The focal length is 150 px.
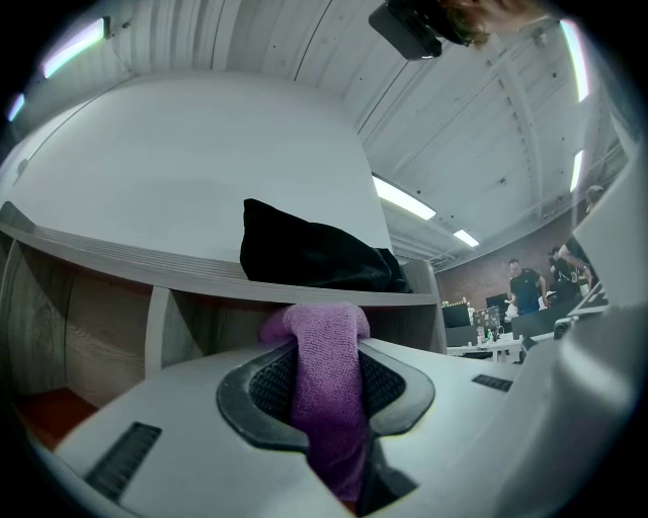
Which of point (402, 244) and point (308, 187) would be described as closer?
point (308, 187)

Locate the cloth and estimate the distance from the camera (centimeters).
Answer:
[326, 376], 7.0 centimeters

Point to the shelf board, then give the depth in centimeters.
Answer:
(183, 265), 16.9 centimeters

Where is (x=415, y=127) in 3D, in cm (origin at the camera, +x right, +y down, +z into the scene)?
(96.0, -135.2, 114.9)

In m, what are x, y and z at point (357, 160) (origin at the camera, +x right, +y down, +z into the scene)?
(0.128, -0.358, 0.496)

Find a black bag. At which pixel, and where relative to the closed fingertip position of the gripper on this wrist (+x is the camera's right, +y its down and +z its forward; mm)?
(317, 259), offset (-14, -52, 59)

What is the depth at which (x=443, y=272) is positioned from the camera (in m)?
4.213

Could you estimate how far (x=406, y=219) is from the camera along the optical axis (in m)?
2.520

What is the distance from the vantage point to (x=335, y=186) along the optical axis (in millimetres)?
379

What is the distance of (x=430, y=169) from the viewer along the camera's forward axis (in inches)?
62.48

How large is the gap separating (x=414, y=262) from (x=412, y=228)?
3109 millimetres

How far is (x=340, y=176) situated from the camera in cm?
40.7

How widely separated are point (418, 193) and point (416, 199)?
633 mm

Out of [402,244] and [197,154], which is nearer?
[197,154]

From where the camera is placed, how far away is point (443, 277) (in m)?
4.187

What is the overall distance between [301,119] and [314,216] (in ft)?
1.620

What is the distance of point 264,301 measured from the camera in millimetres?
93

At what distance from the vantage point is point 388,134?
4.131 feet

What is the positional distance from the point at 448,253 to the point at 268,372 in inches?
200.36

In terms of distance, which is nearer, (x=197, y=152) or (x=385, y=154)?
(x=197, y=152)
